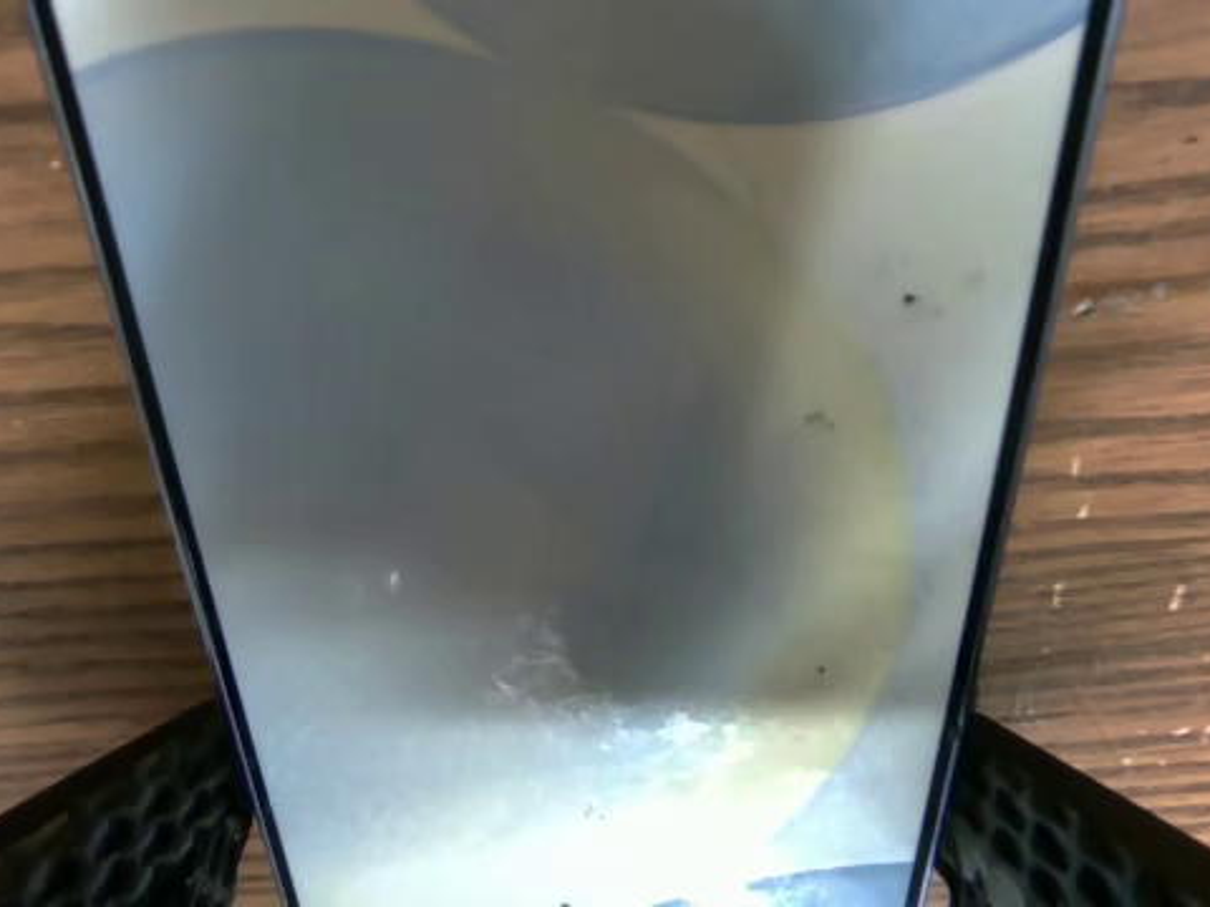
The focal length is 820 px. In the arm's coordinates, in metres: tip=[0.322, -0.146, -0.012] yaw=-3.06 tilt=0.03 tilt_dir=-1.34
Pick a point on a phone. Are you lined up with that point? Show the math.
Phone: pixel (583, 268)
Where the gripper would land: (586, 745)
Gap right in the picture ≈ 0.000 m
Gap up in the picture ≈ 0.056 m
Picture right, in the arm's axes = (cos(yaw), sin(yaw)) = (cos(-3.06), sin(-3.06)) = (-0.997, -0.082)
Picture up, in the arm's axes = (-sin(yaw), cos(yaw)) = (0.082, -0.997)
Move = gap right · picture right + gap up · picture up = 0.000 · (-0.997, -0.082) + 0.056 · (0.082, -0.997) = (0.005, -0.056) m
New position = tip + move = (0.322, -0.146) + (0.005, -0.056) = (0.327, -0.202) m
Distance to move = √(0.005² + (-0.056)²) = 0.056 m
Lined up (within 0.02 m)? 0.056 ≥ 0.02, so no
